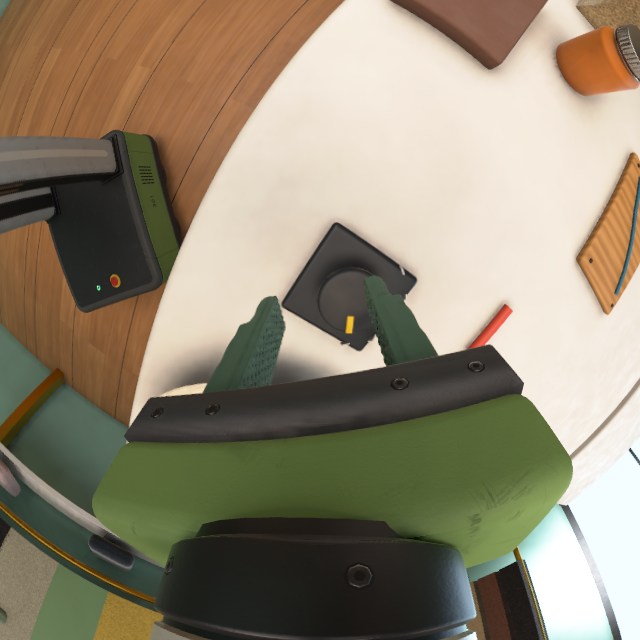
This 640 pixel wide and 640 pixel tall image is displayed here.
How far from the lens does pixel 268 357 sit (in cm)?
14.3

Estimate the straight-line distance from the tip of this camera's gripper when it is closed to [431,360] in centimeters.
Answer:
11.9

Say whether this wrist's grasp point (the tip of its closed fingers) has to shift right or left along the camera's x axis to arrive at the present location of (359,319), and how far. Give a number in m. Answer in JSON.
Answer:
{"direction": "right", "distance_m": 0.035}

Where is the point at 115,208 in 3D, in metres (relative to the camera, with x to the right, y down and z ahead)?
(-0.645, -0.352, 0.693)

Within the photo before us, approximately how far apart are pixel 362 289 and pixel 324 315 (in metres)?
0.043

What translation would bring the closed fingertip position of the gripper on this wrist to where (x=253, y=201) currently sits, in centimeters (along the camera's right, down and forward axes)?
(-6.6, -10.3, 6.8)

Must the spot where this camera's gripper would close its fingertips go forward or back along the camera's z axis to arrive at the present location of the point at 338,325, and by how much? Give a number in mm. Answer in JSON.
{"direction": "forward", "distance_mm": 84}

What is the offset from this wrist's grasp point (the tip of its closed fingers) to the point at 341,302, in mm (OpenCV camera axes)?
(17, -5, 73)

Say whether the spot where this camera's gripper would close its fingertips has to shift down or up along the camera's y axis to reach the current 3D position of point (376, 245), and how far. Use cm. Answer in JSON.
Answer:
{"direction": "up", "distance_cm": 6.2}

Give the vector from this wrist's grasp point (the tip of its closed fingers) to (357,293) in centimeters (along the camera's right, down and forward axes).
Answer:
(3.2, -1.3, 6.9)

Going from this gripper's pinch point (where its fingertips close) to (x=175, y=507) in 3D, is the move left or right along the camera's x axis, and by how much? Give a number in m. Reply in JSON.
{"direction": "left", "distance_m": 0.031}

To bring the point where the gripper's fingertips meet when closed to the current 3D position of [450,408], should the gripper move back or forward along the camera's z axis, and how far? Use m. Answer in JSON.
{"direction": "back", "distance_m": 0.128}

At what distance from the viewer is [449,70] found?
0.606 ft

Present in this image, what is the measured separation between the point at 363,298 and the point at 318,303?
4.1 cm

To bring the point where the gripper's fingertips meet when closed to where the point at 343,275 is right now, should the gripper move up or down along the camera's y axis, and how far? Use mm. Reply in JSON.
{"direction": "up", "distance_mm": 28}

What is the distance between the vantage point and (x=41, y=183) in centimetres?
38.4

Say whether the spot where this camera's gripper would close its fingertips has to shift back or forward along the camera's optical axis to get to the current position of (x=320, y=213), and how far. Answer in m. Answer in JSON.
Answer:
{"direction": "forward", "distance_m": 0.073}

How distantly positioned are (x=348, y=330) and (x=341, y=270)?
0.058 metres

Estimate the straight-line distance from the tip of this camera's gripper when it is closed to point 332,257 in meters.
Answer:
0.095

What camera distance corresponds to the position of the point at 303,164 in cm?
23.7
